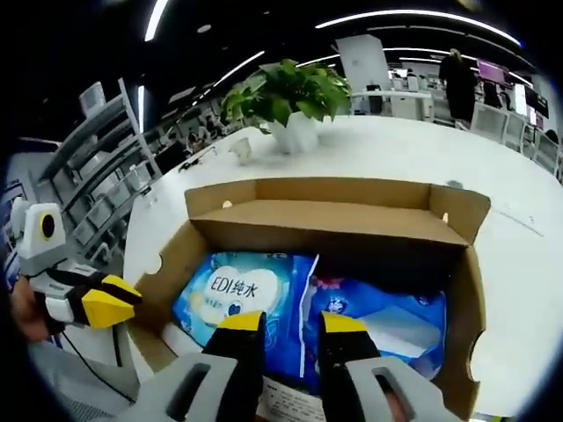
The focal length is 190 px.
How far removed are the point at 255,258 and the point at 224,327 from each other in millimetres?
109

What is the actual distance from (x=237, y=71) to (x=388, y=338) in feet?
21.582

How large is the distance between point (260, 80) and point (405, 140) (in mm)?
448

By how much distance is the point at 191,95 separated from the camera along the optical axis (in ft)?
13.685

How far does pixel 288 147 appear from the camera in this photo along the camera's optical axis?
54.0 centimetres

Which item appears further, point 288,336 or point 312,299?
point 312,299

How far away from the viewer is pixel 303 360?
0.325 feet

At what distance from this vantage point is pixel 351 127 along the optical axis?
653 millimetres

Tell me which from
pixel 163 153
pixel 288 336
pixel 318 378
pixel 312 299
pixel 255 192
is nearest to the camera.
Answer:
pixel 318 378

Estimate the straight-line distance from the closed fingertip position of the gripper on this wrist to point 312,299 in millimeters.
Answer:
17

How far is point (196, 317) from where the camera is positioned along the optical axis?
17.3 cm

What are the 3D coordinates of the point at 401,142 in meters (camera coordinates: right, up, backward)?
(0.329, 0.247, -0.440)

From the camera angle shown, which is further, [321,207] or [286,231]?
[321,207]

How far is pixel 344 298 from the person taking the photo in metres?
0.132

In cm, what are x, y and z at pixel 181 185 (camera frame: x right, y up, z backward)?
(-48.3, 18.3, -71.5)

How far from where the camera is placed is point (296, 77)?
1.199ft

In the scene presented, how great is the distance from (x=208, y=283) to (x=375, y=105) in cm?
457.0

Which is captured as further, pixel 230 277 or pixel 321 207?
pixel 321 207

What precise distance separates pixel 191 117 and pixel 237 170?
5957mm

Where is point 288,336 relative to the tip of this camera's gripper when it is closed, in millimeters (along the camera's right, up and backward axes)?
(-13, -22, 13)

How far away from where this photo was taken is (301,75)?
1.212 ft

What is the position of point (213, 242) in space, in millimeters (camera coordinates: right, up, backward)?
(-99, -21, -226)

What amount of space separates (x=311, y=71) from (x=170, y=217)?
0.588 meters

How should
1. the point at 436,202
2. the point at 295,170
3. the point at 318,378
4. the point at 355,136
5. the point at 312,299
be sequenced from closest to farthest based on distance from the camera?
the point at 318,378 < the point at 312,299 < the point at 436,202 < the point at 295,170 < the point at 355,136

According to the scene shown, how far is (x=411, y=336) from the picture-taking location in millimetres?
83

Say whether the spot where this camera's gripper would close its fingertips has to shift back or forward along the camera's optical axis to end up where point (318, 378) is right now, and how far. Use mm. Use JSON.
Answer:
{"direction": "back", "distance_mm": 38}

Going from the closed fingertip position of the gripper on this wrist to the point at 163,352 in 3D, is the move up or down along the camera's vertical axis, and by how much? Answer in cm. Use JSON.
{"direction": "down", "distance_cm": 8.1}
